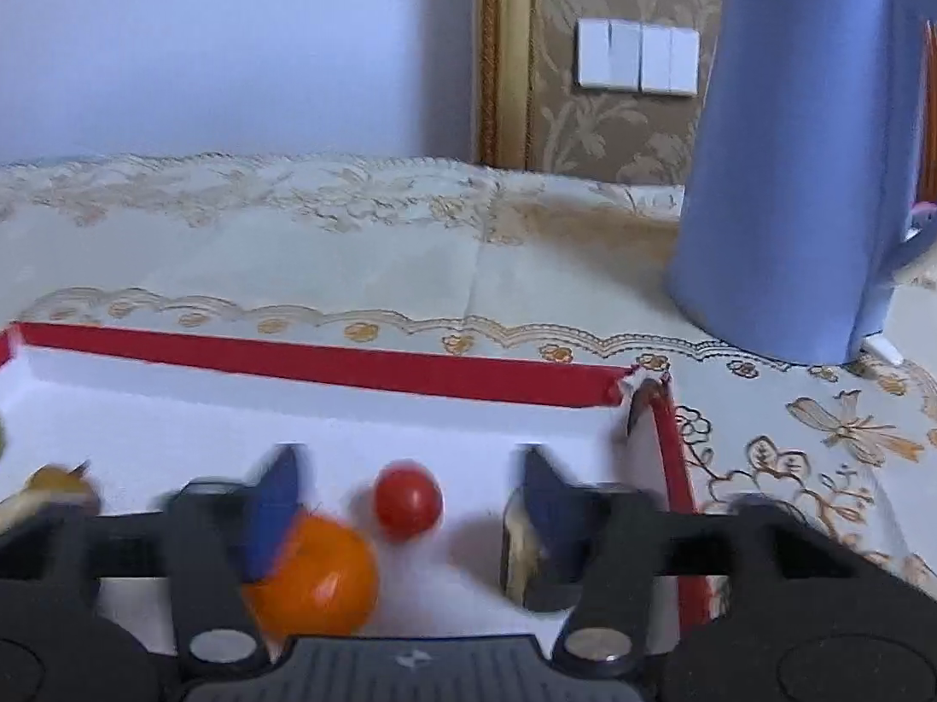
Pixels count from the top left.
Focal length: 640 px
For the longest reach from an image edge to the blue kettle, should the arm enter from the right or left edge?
left
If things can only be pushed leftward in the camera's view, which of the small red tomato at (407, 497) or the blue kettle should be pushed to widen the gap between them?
the small red tomato
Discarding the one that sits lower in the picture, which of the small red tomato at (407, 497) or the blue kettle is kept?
the blue kettle
